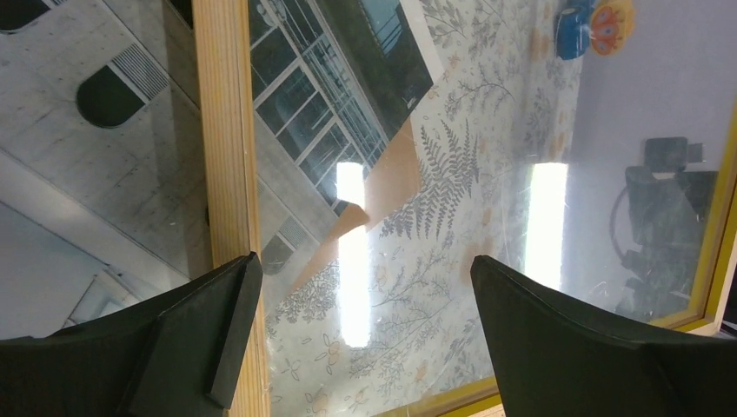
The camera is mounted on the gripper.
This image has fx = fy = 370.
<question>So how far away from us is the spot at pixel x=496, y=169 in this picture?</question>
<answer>Looks like 401 mm.</answer>
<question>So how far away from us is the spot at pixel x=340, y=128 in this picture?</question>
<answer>Looks like 209 mm.</answer>
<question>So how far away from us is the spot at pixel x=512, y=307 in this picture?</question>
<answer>Looks like 108 mm.</answer>
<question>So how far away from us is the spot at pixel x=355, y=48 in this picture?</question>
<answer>Looks like 209 mm.</answer>
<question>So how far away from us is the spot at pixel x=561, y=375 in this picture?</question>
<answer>Looks like 80 mm.</answer>
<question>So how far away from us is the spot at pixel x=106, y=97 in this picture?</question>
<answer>Looks like 124 mm.</answer>
